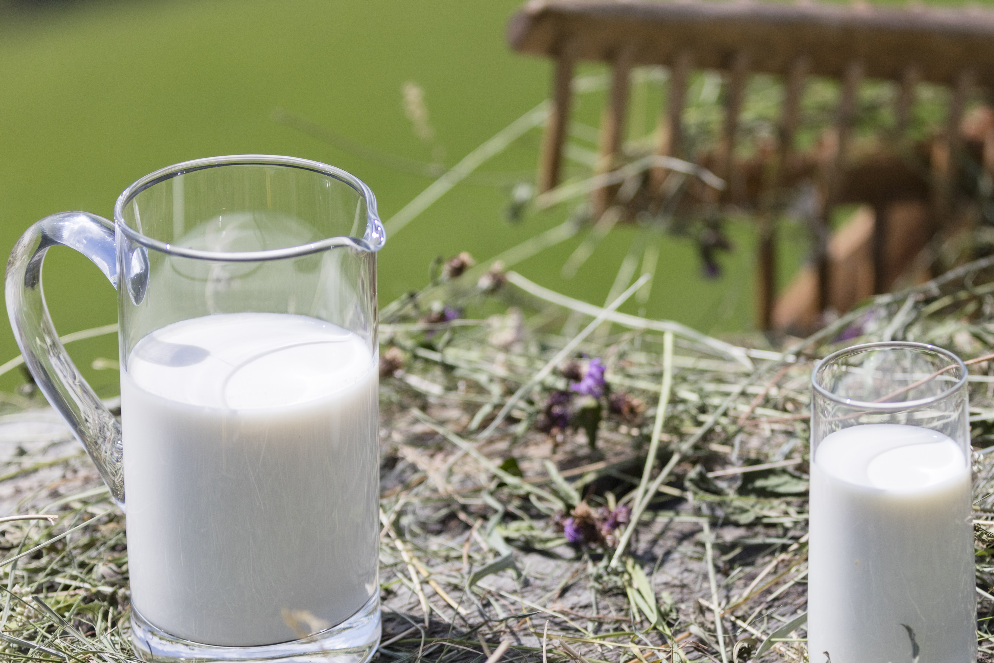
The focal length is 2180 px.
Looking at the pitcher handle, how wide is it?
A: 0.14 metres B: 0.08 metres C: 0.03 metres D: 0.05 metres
D
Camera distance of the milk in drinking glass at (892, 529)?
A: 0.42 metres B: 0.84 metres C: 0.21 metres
B
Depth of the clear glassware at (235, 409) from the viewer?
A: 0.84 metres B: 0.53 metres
A
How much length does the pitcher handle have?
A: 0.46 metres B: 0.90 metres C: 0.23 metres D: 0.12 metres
D
